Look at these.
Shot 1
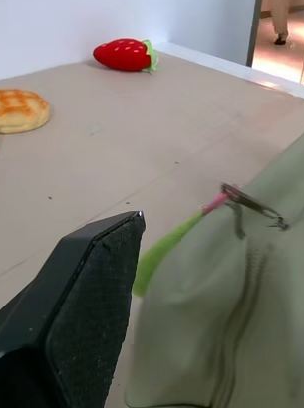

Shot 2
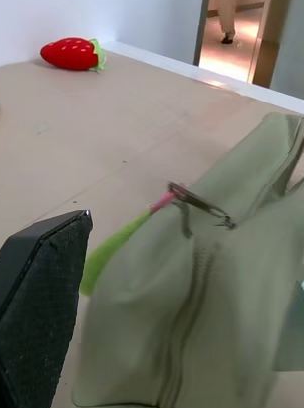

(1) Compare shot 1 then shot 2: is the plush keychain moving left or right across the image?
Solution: left
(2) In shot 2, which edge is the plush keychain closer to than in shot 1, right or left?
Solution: left
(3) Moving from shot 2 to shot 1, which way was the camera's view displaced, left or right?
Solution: left
